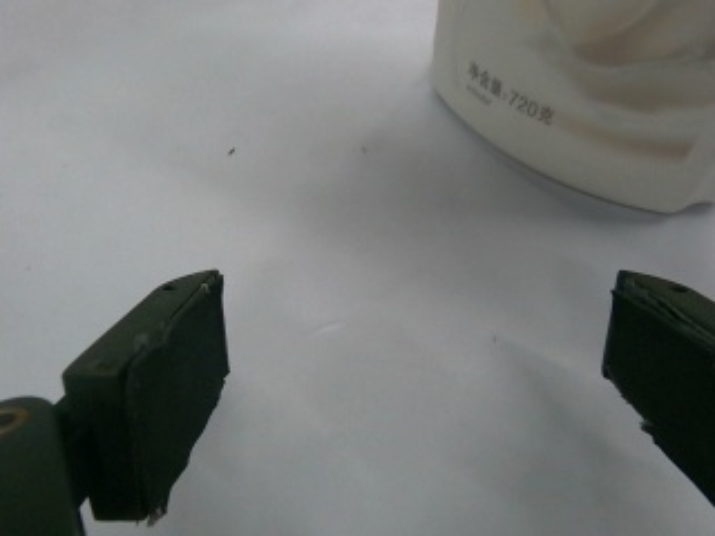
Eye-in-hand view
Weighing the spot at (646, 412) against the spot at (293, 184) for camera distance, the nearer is the spot at (646, 412).
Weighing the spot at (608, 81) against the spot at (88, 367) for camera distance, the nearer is the spot at (88, 367).
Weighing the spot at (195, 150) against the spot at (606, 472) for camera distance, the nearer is the spot at (606, 472).
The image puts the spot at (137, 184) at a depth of 6.3 inches.
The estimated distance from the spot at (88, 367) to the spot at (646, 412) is 3.4 inches.
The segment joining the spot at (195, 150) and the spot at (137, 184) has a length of 0.8 inches.
